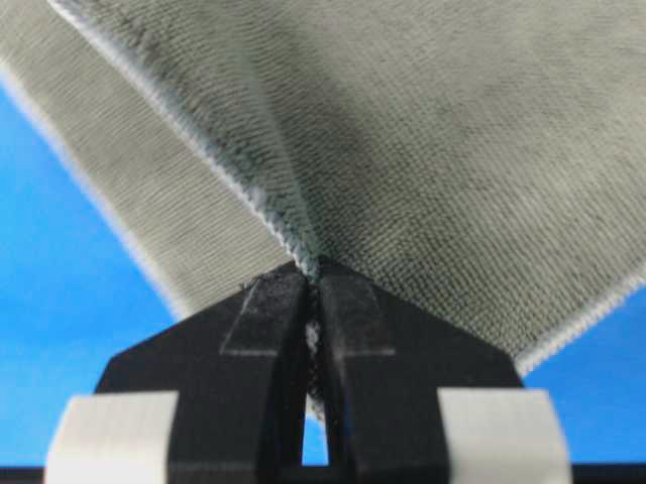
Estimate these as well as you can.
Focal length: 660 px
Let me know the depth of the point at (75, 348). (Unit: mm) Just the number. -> 233
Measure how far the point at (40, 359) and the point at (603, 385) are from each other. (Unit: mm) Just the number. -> 194
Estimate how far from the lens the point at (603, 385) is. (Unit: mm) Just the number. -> 216
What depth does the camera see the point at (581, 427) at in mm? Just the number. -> 219
